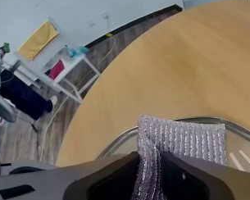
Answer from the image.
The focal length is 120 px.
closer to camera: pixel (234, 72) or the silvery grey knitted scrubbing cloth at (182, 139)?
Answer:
the silvery grey knitted scrubbing cloth at (182, 139)
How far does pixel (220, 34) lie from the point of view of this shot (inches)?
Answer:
7.3 inches
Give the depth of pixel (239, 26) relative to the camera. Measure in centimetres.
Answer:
16.9 centimetres
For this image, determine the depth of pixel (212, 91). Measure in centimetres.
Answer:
14.8 centimetres
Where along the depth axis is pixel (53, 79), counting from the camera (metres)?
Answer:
1.075 metres
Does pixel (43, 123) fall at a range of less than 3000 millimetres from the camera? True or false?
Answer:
true
